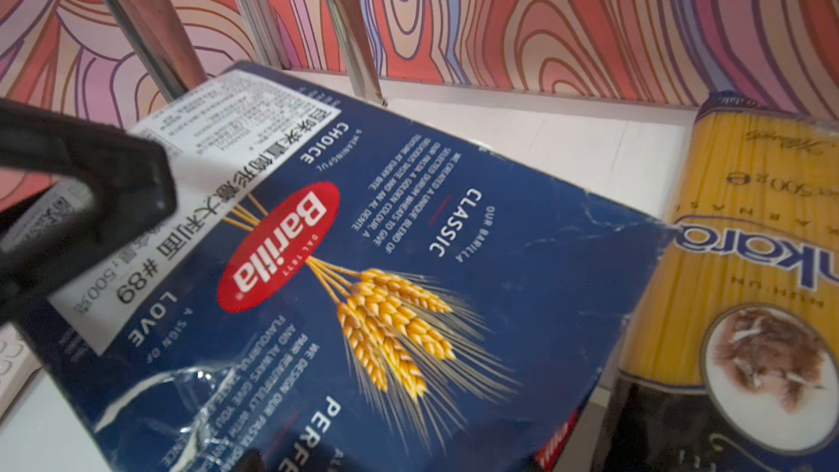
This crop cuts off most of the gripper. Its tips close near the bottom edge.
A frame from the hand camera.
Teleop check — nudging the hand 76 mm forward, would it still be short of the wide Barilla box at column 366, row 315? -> no
